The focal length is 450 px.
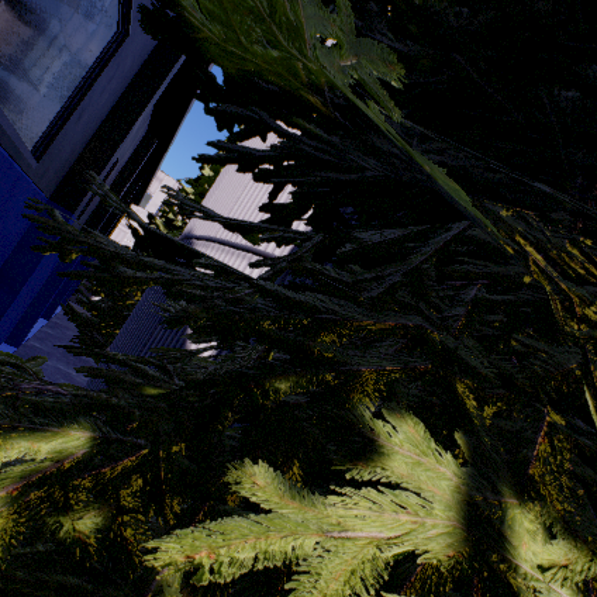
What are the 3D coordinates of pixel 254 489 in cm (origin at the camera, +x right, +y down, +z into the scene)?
(-13, 59, 137)

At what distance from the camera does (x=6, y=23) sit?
426cm

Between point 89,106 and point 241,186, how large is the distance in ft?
9.18

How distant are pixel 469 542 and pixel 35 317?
796 inches

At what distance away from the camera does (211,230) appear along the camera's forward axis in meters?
9.08

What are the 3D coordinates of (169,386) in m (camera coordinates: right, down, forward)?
(-0.88, 0.63, 3.22)

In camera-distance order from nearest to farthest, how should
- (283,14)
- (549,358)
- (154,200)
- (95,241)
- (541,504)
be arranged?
(283,14)
(541,504)
(549,358)
(95,241)
(154,200)

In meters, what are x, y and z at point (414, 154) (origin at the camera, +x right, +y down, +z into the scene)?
(0.36, -0.43, 1.35)

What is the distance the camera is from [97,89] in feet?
26.0

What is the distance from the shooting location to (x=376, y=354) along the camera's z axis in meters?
2.43

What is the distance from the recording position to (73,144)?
8741 mm

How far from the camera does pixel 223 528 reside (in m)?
1.18

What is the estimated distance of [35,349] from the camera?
65.1ft

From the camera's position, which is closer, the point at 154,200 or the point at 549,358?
the point at 549,358

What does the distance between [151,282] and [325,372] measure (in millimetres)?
1947

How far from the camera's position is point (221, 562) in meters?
1.07

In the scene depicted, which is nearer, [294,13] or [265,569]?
[294,13]

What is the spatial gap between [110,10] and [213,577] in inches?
297

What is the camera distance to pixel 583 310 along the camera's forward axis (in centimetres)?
213

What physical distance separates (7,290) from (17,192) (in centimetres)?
303

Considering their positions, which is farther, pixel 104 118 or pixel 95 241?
pixel 104 118

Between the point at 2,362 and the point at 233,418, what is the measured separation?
1.36 meters

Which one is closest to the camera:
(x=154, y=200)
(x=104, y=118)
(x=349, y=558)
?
(x=349, y=558)
